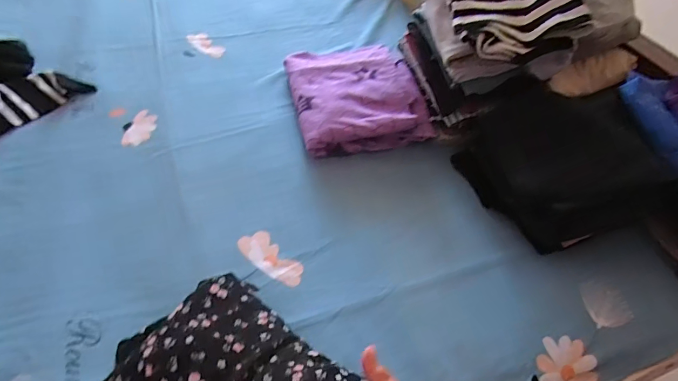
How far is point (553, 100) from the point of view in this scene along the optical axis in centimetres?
70.8

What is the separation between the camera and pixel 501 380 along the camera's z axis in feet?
1.768

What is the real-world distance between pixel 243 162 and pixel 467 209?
15.06 inches

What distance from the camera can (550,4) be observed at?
0.644 metres

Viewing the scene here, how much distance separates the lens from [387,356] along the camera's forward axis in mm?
555

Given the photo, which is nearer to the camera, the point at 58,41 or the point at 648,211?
the point at 648,211

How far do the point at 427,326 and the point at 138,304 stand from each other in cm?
39.0

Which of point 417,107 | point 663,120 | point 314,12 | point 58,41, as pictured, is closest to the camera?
point 663,120

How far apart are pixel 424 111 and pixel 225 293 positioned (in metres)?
0.489

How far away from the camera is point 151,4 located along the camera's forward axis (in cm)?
106.0

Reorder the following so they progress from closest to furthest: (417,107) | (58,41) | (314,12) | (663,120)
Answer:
(663,120) < (417,107) < (58,41) < (314,12)

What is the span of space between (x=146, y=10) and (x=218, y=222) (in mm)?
695

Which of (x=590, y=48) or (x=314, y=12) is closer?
(x=590, y=48)

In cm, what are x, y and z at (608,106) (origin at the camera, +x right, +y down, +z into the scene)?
(43.5, -13.5, 68.3)

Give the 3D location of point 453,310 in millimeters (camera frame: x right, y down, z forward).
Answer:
(160, 168, 591)

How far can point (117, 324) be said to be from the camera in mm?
546

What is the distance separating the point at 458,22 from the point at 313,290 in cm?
46.8

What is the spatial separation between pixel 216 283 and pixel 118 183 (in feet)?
0.920

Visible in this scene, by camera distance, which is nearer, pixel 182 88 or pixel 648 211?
pixel 648 211

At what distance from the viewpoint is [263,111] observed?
0.832 meters

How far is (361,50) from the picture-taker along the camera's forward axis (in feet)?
3.059

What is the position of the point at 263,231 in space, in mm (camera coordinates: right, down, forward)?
(-114, 62, 644)

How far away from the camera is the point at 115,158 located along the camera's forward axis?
723 millimetres
